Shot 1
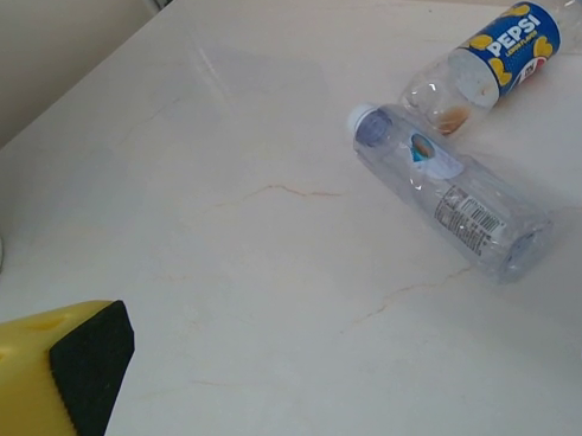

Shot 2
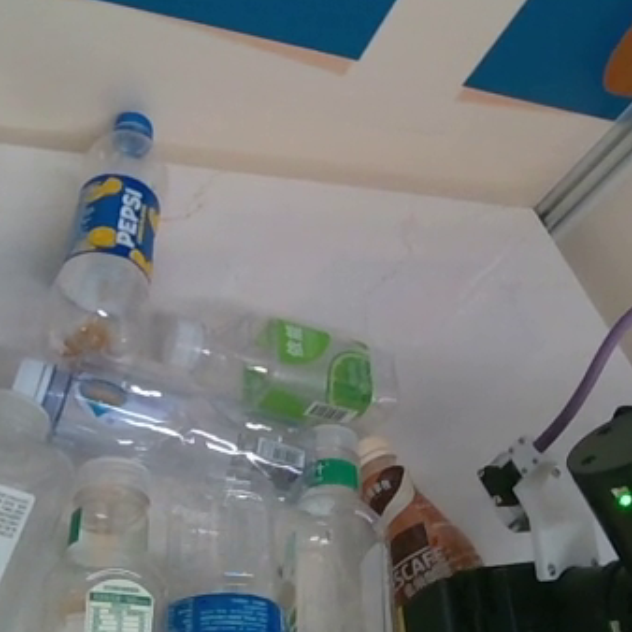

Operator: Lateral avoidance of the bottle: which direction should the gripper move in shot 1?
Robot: left
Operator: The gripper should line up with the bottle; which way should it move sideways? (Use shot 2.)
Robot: left
